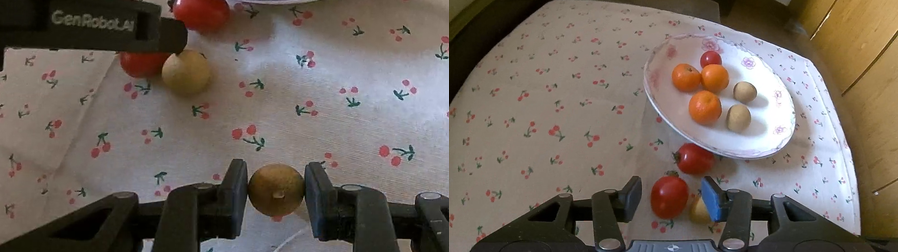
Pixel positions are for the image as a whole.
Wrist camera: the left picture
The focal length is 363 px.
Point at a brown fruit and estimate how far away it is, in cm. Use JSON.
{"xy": [276, 189], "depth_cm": 13.0}
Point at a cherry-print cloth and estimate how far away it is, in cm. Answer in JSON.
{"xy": [440, 64], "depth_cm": 20.0}
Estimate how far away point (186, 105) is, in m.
0.209
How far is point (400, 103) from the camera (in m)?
0.193
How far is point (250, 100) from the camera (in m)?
0.206
